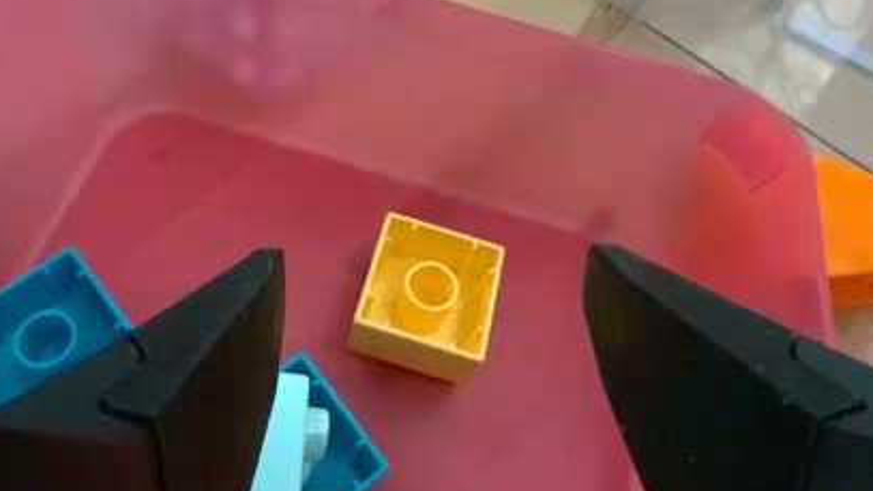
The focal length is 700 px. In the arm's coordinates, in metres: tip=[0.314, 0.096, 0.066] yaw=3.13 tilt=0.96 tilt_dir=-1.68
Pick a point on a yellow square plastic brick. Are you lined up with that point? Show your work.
Yellow square plastic brick: at (427, 292)
Where the gripper would land, going straight down: (374, 410)
Error right in the image ≈ 0.011 m
Error up in the image ≈ 0.023 m
Image right, in the arm's axes = (cos(yaw), sin(yaw)) = (cos(3.13), sin(3.13)) = (-1.000, 0.012)
Image up, in the arm's axes = (-sin(yaw), cos(yaw)) = (-0.012, -1.000)
Move = error right · image right + error up · image up = 0.011 · (-1.000, 0.012) + 0.023 · (-0.012, -1.000) = (-0.011, -0.023) m
Goal = tip + move = (0.314, 0.096) + (-0.011, -0.023) = (0.303, 0.073) m
Distance to move = √((-0.011)² + (-0.023)²) = 0.025 m
Lined up (within 0.02 m)? 0.025 ≥ 0.02, so no
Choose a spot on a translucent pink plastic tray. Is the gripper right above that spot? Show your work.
Translucent pink plastic tray: at (627, 168)
Where the gripper would land, going straight down: (374, 410)
Error right in the image ≈ 0.067 m
Error up in the image ≈ 0.059 m
Image right, in the arm's axes = (cos(yaw), sin(yaw)) = (cos(3.13), sin(3.13)) = (-1.000, 0.012)
Image up, in the arm's axes = (-sin(yaw), cos(yaw)) = (-0.012, -1.000)
Move = error right · image right + error up · image up = 0.067 · (-1.000, 0.012) + 0.059 · (-0.012, -1.000) = (-0.068, -0.058) m
Goal = tip + move = (0.314, 0.096) + (-0.068, -0.058) = (0.246, 0.038) m
Distance to move = √((-0.068)² + (-0.058)²) = 0.089 m
Lined up (within 0.02 m)? 0.089 ≥ 0.02, so no
